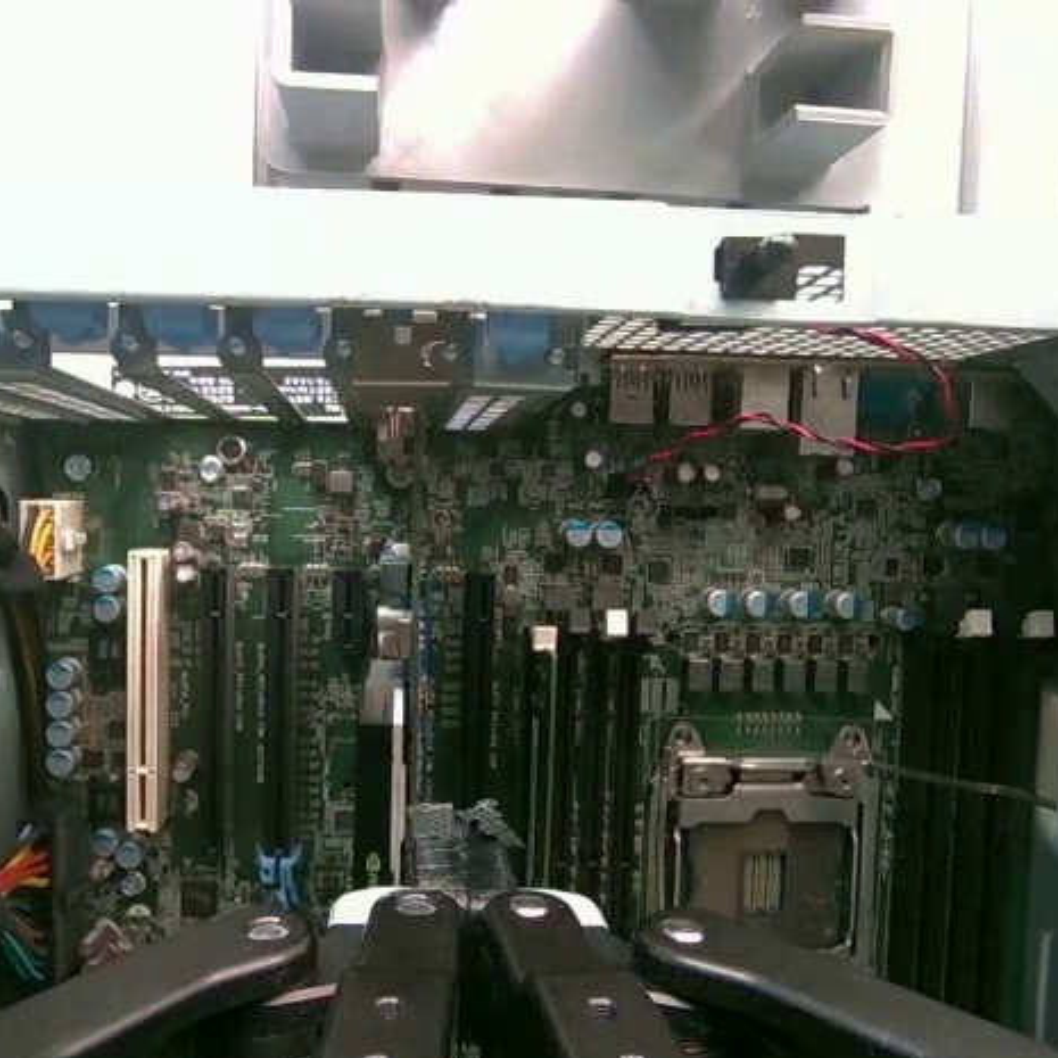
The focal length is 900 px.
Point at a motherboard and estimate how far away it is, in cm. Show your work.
Pixel: (631, 649)
Edges: (49, 646), (902, 670)
Size in pixels = sqrt((902 - 49)^2 + (670 - 646)^2) = 853 px
Physical size ≈ 27.4 cm
Distance = focal length * physical size / size in pixels = 900 * 27.4 / 853 = 28.9 cm
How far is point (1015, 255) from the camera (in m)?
0.13
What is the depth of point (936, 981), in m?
0.29
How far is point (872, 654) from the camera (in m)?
0.29
